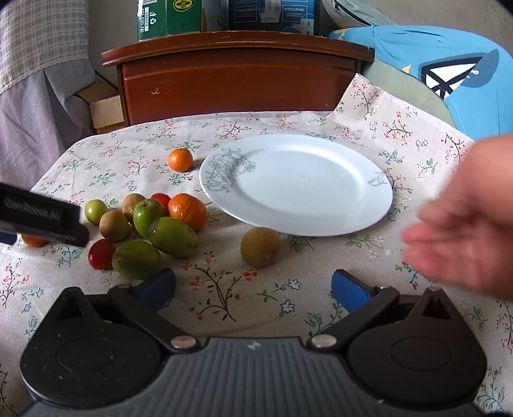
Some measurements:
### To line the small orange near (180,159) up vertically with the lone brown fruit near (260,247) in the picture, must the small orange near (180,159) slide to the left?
no

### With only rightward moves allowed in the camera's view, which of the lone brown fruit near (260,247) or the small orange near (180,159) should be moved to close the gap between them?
the small orange

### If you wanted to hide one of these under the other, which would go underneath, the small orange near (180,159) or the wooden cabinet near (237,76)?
the small orange

